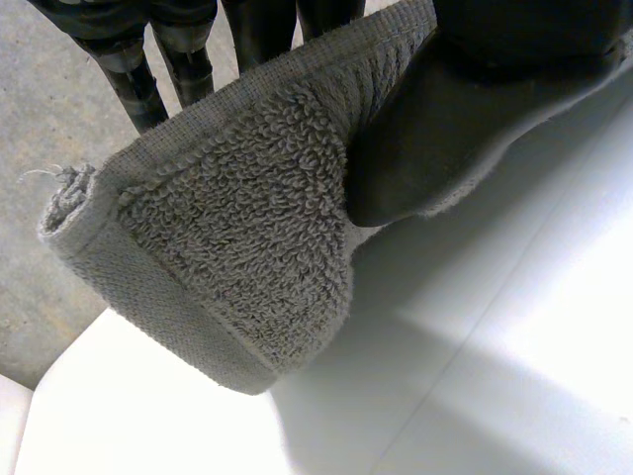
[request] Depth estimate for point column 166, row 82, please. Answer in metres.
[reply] 0.59 metres.
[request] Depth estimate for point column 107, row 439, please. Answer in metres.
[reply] 0.32 metres.
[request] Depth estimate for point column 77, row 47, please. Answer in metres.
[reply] 0.53 metres.
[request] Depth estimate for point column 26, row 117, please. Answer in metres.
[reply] 0.51 metres.
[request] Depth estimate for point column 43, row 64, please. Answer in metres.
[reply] 0.51 metres.
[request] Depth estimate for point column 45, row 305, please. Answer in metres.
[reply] 0.56 metres.
